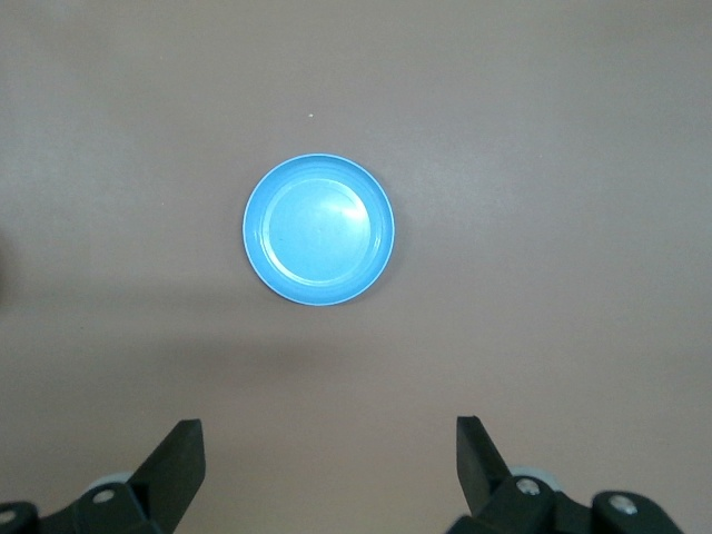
The camera sees the point at column 102, row 515 at a depth of 9.5 cm.
From the lens, the point at column 282, row 38 is about 56.0 cm away.
The z-distance from the camera to the point at column 146, row 303 is 59.1 cm.
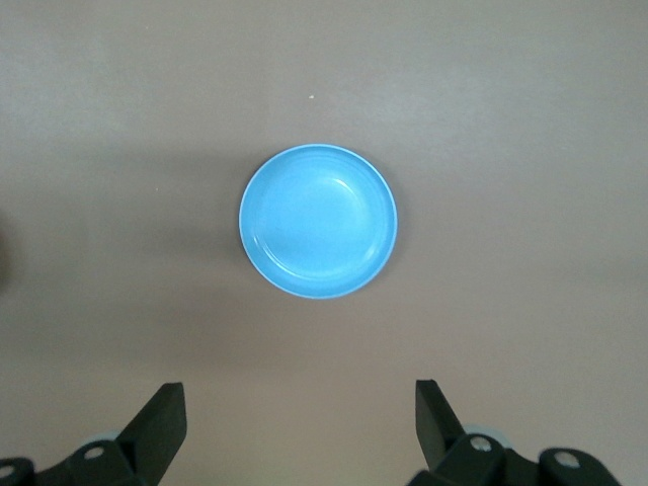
The camera sees the point at column 490, row 306 at a depth of 53.7 cm.
From the lens, the point at column 103, row 447 is about 10.4 cm away.
The z-distance from the camera to the point at column 537, row 335 is 54.6 cm.
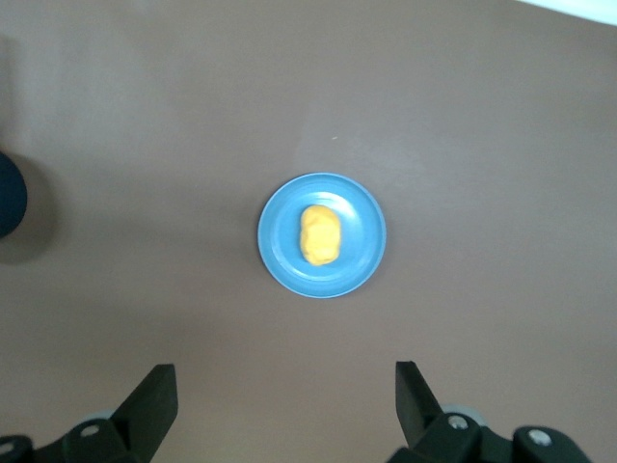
The camera sees the point at column 509, row 365 at a depth of 62.8 cm.
From the lens, the point at column 443, row 441 is about 9.6 cm away.
The z-distance from the camera to the point at column 532, row 16 is 54.9 cm.
